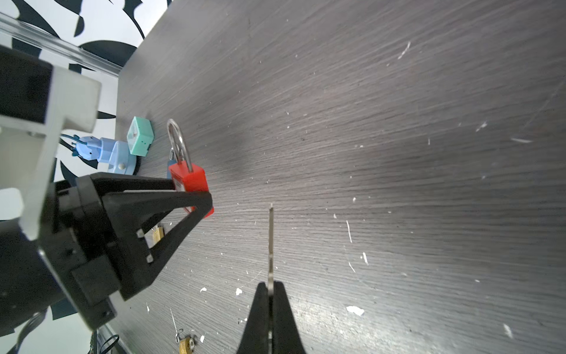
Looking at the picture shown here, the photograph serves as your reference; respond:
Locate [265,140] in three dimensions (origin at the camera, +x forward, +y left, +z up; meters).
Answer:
(0.231, 0.006, 0.042)

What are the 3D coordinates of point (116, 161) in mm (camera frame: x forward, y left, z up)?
(445, 345, 37)

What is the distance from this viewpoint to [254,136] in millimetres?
243

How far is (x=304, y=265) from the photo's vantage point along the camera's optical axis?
0.188m

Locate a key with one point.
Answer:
(271,239)

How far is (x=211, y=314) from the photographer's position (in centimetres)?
26.7

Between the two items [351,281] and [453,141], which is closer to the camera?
[453,141]

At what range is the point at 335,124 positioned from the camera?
180 mm

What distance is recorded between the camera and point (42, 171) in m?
0.107

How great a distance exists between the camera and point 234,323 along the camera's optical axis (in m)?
0.239

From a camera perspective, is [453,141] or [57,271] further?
[453,141]

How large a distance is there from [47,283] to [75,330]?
737 millimetres

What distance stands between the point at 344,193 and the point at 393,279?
0.222ft

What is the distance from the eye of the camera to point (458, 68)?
130 mm

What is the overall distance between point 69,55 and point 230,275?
830 mm

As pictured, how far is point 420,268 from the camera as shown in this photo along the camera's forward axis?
0.134 metres

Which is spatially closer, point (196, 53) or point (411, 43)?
point (411, 43)

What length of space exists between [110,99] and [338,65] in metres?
0.818
